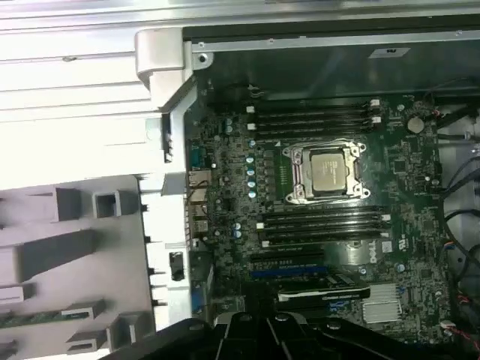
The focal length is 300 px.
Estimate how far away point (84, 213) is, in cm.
36.3
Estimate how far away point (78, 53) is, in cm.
37.6
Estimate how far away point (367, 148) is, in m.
0.36
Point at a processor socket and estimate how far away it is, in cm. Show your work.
Pixel: (324, 166)
Edges: (324, 143), (328, 201)
Span in the image = √((328 - 324)² + (201 - 143)²) = 58 px
Real span ≈ 7.0 cm
Depth = focal length · real span / span in the image = 300 · 7.0 / 58 = 36.2 cm
